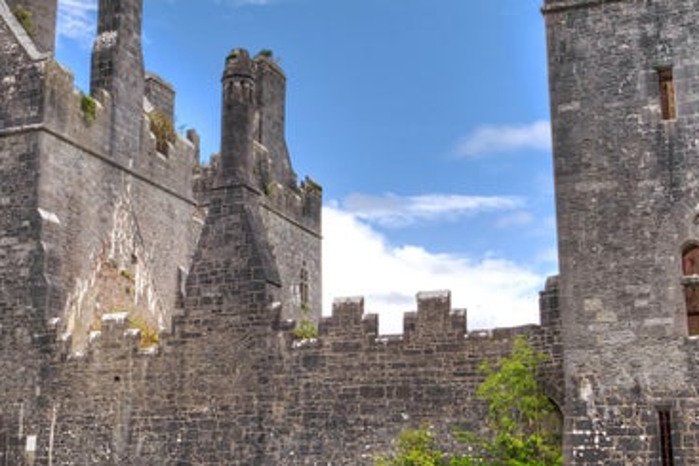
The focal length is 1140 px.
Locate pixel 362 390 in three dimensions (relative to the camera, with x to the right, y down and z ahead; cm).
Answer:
(22, 281, 2046)

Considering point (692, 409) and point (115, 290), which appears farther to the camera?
point (115, 290)

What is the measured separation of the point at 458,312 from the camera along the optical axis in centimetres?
2008

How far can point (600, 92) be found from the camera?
19.3 meters

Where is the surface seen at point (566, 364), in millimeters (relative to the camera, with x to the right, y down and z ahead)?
(3393, 2066, 18391)

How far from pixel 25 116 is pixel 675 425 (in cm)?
1467

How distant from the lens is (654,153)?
18.7m

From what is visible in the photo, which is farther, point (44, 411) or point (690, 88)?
point (44, 411)

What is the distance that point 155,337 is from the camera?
23.6 m

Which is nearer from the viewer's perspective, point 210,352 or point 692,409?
point 692,409

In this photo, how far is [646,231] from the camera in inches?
729

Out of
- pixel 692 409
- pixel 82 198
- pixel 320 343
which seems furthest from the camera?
pixel 82 198

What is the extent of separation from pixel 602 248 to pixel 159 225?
13249 millimetres

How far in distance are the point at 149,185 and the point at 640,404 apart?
1459 cm

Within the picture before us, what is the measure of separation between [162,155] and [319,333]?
32.3 ft

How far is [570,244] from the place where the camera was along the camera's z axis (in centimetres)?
1883

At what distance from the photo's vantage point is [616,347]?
18.2 meters

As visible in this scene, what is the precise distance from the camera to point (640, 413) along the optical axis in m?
17.7

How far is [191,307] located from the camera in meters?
22.2

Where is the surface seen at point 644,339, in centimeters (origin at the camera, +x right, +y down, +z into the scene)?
(452, 164, 1811)

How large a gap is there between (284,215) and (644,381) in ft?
49.5

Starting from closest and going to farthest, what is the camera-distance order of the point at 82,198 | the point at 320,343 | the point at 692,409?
1. the point at 692,409
2. the point at 320,343
3. the point at 82,198

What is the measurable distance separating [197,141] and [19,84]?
766 cm
